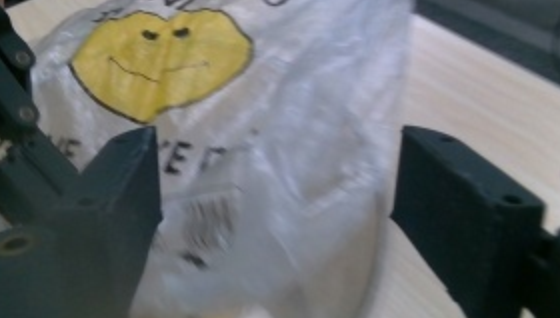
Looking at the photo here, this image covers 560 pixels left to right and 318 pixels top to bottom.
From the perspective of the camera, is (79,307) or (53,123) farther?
(53,123)

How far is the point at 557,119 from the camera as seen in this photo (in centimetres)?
40.0

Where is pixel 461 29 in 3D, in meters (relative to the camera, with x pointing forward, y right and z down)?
(1.491, 0.604, -0.440)

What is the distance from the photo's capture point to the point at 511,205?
7.4cm

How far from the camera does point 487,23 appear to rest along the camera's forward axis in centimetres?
151.4

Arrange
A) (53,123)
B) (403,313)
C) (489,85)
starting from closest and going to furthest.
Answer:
(53,123), (403,313), (489,85)

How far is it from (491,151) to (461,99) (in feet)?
0.195

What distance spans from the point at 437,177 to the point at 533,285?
0.080 feet

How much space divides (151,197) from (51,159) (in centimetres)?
8.2

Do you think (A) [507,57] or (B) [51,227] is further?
(A) [507,57]

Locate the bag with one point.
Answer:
[269,91]

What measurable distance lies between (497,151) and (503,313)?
1.075 feet

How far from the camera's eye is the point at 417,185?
98 millimetres

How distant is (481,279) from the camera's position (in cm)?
8.0

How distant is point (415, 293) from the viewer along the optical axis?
30.3cm

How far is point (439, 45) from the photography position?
453 mm

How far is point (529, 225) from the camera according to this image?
0.075 meters

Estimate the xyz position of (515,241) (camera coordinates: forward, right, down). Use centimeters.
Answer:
(7.6, 3.8, 1.3)
